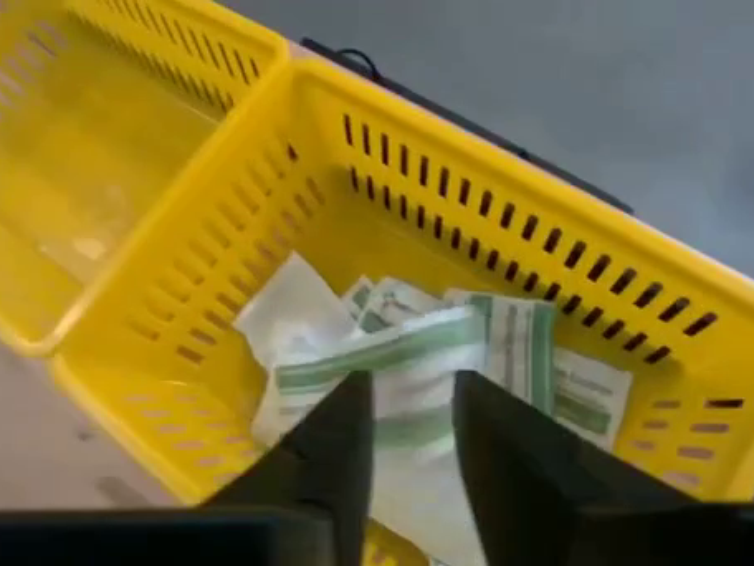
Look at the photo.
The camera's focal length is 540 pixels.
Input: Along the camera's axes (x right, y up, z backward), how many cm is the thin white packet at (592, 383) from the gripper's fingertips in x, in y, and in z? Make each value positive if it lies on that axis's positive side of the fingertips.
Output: (5.8, -0.7, -5.4)
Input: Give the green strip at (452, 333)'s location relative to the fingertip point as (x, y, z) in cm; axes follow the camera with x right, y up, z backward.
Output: (1.6, 0.8, -6.2)
